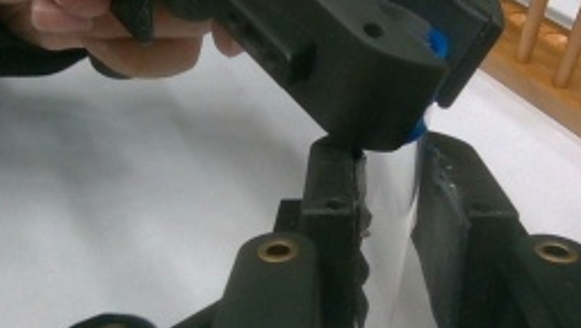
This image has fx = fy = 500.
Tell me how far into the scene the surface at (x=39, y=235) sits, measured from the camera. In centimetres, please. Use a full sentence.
Measured from the camera, the surface at (x=39, y=235) is 25.4 centimetres away.

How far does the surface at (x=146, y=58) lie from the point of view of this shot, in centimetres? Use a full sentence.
The surface at (x=146, y=58) has a depth from the camera of 17.8 centimetres.

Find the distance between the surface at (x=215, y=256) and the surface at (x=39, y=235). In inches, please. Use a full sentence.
The direct distance between the surface at (x=215, y=256) and the surface at (x=39, y=235) works out to 3.5 inches.

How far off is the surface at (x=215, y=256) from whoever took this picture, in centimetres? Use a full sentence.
Seen from the camera, the surface at (x=215, y=256) lies at a depth of 23.9 centimetres.

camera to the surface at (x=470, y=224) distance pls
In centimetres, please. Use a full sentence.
The surface at (x=470, y=224) has a depth from the camera of 7.3 centimetres.

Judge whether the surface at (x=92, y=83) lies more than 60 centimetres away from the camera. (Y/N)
N

